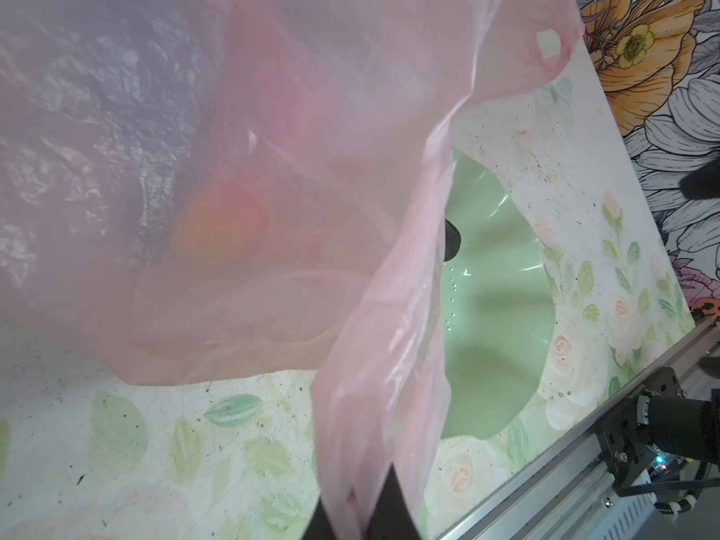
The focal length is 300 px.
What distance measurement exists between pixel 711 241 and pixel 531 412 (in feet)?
1.691

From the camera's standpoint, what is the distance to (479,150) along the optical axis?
1.253 feet

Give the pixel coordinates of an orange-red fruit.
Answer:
(222, 219)

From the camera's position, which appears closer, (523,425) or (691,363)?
(523,425)

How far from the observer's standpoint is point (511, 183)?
0.394m

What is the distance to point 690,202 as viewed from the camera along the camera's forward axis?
1.779 ft

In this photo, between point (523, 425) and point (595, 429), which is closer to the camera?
point (523, 425)

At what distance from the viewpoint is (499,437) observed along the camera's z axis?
30.8 centimetres

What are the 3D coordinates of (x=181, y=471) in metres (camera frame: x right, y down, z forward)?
(-0.116, 0.122, 0.202)

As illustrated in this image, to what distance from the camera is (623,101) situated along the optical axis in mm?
593

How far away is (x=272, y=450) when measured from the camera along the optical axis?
22.5cm

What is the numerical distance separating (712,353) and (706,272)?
0.133 m

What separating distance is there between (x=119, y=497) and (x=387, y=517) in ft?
0.693

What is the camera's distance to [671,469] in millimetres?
401

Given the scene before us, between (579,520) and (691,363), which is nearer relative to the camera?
(579,520)

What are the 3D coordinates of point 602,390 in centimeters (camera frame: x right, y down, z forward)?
(30.7, 14.2, 38.7)

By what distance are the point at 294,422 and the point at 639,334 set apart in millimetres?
506

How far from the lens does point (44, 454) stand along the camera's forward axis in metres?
0.178

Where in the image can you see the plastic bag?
[268,116]
